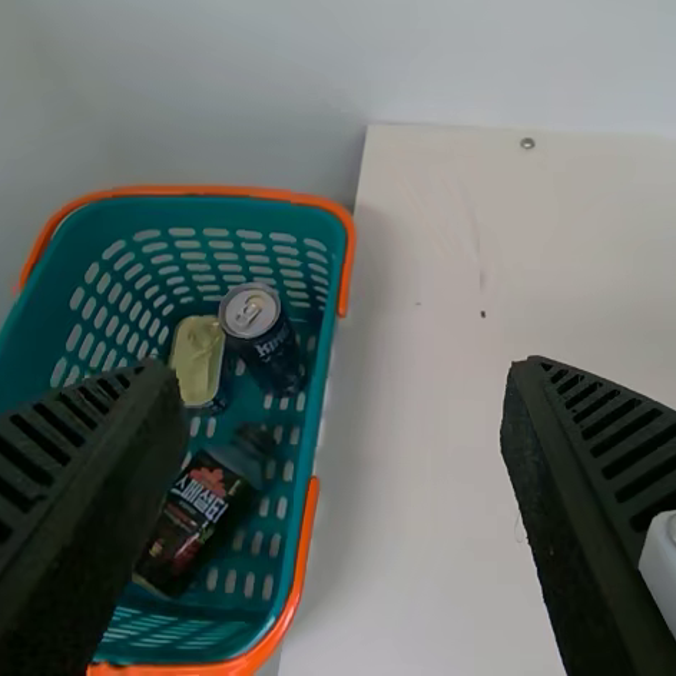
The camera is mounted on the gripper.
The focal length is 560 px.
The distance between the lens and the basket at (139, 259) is 56.5 cm.
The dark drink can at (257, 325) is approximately 5.3 cm in width.
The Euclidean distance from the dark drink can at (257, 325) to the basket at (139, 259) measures 17.5 cm.
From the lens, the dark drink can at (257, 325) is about 48.1 cm away.
